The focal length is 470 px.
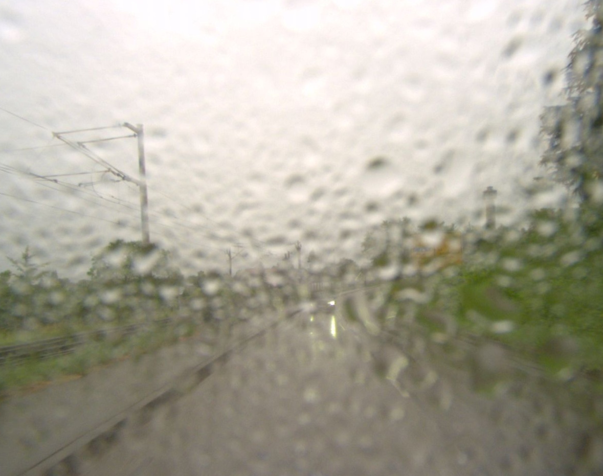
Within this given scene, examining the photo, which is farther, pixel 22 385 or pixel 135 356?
pixel 135 356

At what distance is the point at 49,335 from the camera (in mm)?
22888

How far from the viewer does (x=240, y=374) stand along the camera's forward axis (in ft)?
29.5

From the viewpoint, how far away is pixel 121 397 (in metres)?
6.66

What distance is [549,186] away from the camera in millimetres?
34100

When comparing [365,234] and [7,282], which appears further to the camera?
[365,234]

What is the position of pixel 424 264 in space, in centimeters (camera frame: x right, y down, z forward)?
(774, 171, 2881)

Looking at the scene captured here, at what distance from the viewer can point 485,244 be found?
141 feet

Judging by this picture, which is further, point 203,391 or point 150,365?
point 150,365

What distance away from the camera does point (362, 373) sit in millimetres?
8840

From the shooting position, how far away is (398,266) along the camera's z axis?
2164 inches

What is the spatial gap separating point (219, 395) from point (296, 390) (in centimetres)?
126

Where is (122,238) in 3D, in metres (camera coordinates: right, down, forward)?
(-25.72, 0.40, 68.62)

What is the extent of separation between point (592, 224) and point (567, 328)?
1462cm

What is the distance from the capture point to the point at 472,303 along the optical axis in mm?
16891

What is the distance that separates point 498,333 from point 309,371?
20.6ft

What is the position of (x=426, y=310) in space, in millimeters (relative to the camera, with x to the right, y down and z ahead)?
(6292, 3675, 22751)

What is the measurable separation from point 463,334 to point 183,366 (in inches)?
360

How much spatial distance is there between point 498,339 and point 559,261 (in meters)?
14.2

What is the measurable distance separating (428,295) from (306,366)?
1703 cm

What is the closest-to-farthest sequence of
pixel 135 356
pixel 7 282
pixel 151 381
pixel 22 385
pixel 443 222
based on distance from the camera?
pixel 22 385 → pixel 151 381 → pixel 135 356 → pixel 7 282 → pixel 443 222

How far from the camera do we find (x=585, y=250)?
2102cm

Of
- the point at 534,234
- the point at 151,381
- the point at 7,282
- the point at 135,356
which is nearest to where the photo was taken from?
the point at 151,381
